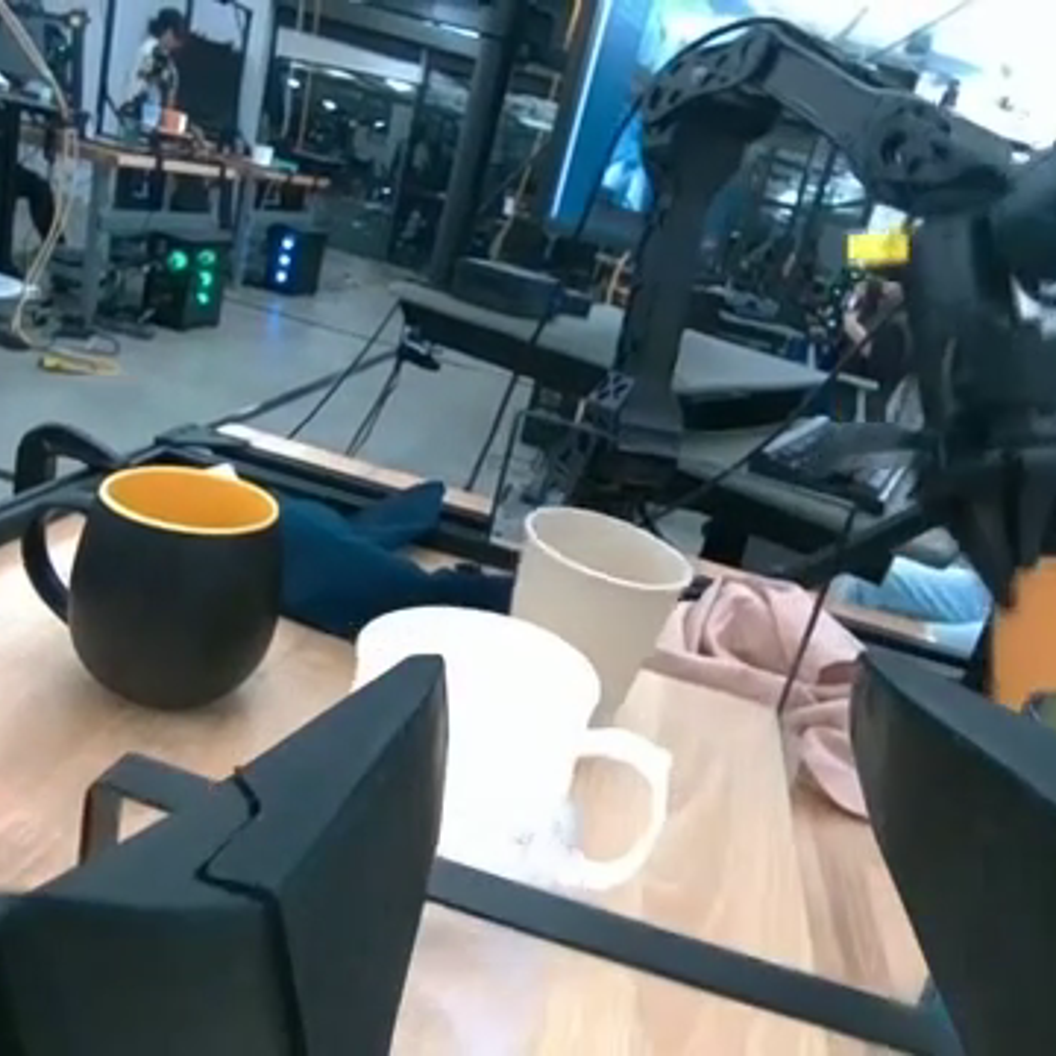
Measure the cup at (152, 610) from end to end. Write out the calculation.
Actual size: about 12.7 cm
Endpoints: (152, 467), (152, 705)
Size in the image = 705 - 467 = 238 px
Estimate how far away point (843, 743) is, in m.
0.65
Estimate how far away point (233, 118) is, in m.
4.84
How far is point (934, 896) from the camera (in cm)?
8.7
